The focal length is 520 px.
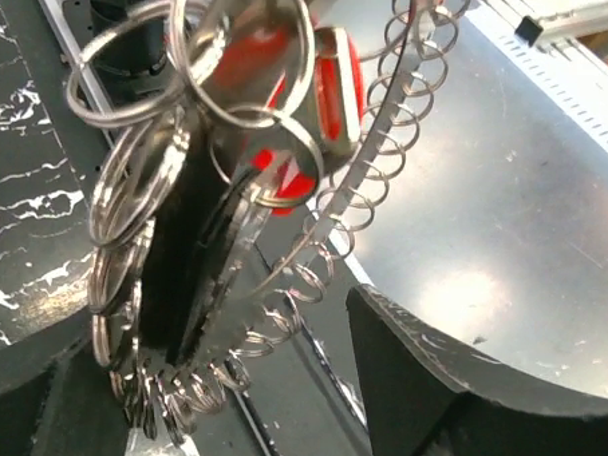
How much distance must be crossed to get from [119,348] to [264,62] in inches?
2.72

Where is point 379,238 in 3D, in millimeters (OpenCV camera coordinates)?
(61, 9, 438)

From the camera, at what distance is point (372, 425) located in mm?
124

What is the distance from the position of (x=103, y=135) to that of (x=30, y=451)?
40.0cm

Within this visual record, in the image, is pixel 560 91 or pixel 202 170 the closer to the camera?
pixel 202 170

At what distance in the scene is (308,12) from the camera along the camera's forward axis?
97 millimetres

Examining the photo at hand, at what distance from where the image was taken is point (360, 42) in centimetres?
58.2

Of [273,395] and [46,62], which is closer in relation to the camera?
[273,395]

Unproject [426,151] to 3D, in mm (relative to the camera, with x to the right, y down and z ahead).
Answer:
(115, -73, 509)

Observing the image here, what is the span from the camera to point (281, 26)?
0.097 metres

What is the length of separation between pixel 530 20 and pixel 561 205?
26.5 centimetres

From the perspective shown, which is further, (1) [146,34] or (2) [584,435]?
(1) [146,34]

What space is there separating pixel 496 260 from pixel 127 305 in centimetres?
40.2

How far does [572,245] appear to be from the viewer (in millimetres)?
485

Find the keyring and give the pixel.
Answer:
[186,225]

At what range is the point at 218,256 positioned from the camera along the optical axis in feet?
0.359

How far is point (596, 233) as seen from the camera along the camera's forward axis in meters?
0.501

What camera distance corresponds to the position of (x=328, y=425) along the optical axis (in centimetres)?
34.1
